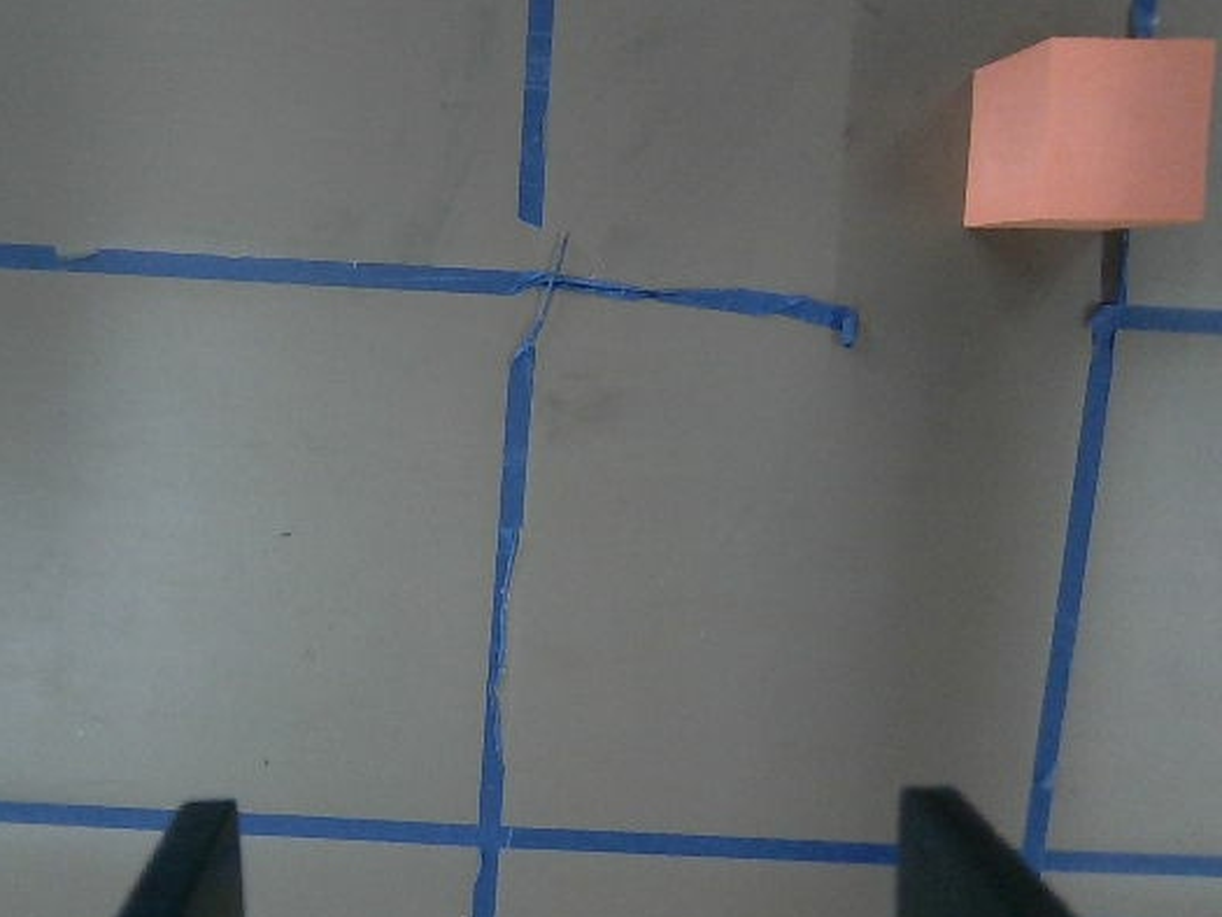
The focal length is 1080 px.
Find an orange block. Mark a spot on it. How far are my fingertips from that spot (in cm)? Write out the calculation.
Where the fingertips would meet: pixel (562, 819), depth ≈ 16.0 cm
Orange block: pixel (1090, 133), depth ≈ 37.1 cm
Ahead = object depth − fingertip depth = 37.1 − 16.0 = 21.1 cm
Right of the fingertips ≈ 19.8 cm
Down from the fingertips ≈ -16.0 cm
Straight-line distance = √(ahead² + right² + down²) = √(21.1² + 19.8² + (-16.0)²) = 33.1 cm
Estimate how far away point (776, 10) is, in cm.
42.3
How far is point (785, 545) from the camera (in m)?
0.451
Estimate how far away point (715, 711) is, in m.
0.461
